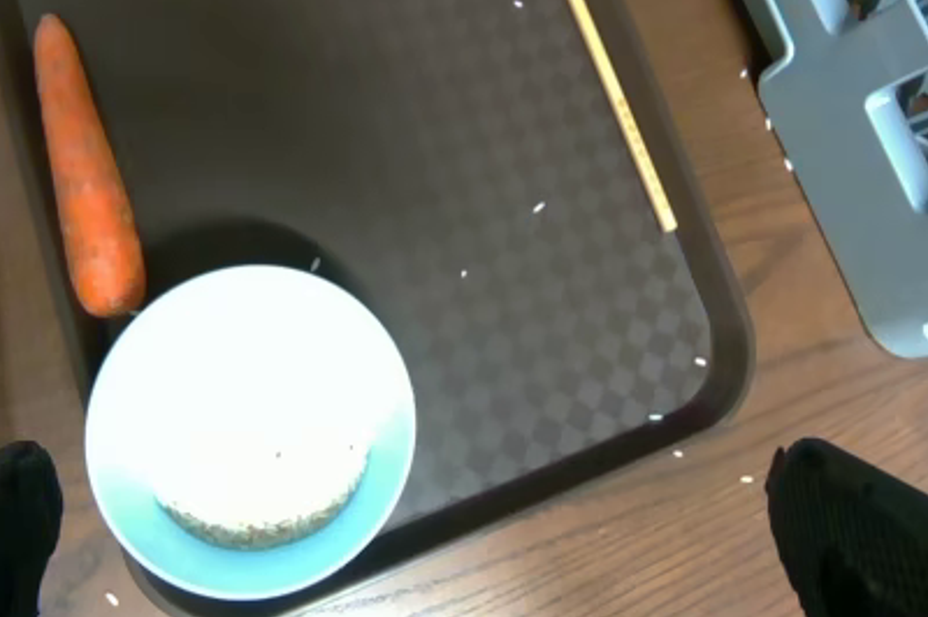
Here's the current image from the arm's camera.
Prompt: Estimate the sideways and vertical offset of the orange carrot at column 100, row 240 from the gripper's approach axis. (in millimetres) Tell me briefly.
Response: Go 127 mm to the left and 70 mm down.

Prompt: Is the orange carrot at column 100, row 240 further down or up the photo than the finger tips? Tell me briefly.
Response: The orange carrot at column 100, row 240 is further up in the photo.

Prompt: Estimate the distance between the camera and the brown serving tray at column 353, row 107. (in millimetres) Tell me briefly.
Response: Its depth is about 364 mm.

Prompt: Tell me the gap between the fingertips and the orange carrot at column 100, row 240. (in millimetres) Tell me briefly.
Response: Close to 243 mm.

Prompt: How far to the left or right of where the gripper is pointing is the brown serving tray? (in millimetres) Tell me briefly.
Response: 31 mm to the left or so.

